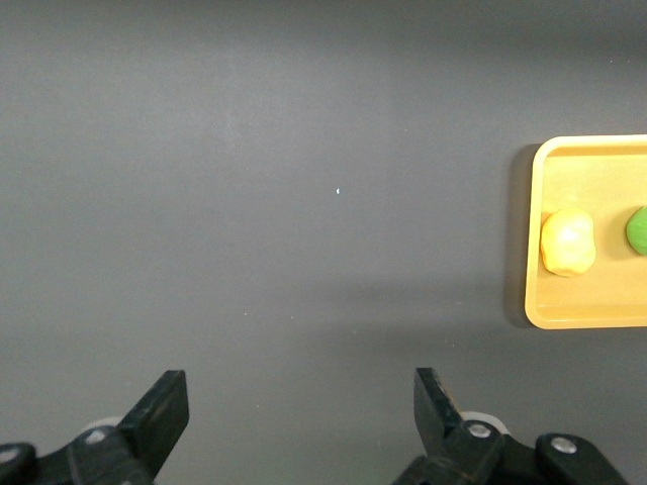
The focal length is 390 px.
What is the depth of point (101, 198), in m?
0.540
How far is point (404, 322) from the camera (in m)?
0.575
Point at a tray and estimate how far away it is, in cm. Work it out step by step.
Position in the image: (596, 174)
Edge pixels: (585, 136), (585, 327)
Size in pixels = 327 - 136 = 191 px
True size: about 26.5 cm
Distance = focal length * true size / size in pixels = 390 * 26.5 / 191 = 54.1 cm
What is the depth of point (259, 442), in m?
0.601
